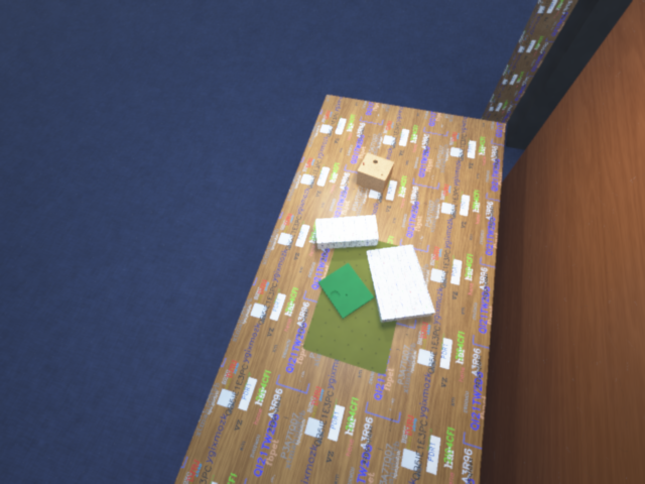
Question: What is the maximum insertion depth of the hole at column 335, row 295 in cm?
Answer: 0.4

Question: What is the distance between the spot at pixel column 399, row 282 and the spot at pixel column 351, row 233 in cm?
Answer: 19.4

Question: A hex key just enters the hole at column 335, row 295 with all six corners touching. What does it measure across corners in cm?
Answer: 2.6

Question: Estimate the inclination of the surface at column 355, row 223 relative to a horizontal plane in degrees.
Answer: 0

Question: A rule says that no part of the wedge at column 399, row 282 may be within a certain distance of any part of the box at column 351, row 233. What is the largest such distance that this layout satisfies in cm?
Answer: 1.4

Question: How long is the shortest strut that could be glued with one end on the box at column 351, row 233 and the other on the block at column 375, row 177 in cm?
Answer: 11.0

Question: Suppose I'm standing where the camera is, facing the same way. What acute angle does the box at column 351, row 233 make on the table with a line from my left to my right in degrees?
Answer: 3

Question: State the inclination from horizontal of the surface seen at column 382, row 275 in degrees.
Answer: 9

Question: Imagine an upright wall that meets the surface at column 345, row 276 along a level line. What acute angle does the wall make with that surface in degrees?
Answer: 90

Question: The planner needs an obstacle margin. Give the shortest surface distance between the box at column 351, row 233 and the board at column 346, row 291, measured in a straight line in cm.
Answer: 5.2

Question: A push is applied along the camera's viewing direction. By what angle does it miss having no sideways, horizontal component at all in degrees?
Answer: 26

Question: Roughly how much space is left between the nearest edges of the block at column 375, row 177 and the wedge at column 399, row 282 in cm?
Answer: 19.0

